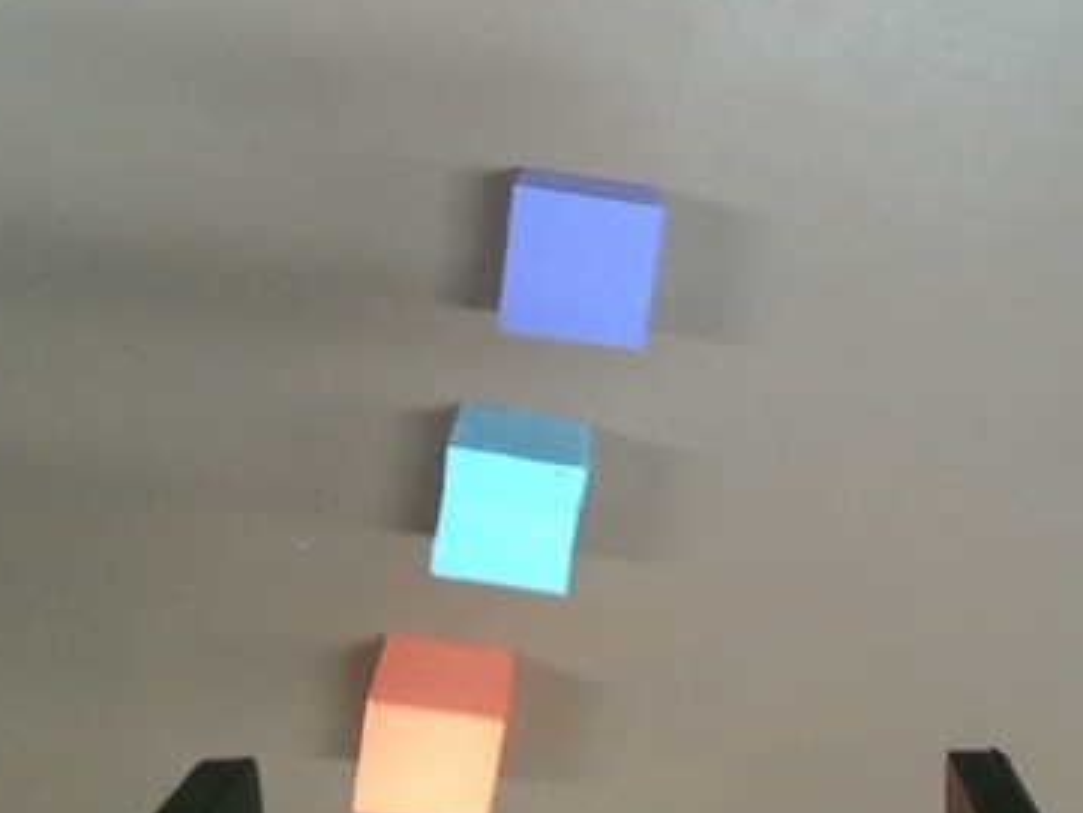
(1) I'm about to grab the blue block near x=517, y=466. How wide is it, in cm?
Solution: I'd put it at 5.7 centimetres.
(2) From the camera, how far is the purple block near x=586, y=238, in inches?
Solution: It's 18.1 inches away.
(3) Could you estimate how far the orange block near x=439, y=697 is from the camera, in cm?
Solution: Close to 52.9 centimetres.
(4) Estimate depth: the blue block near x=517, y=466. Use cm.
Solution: Roughly 48.5 centimetres.
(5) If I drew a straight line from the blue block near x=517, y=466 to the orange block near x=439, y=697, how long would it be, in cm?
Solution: About 12.6 centimetres, straight-line.
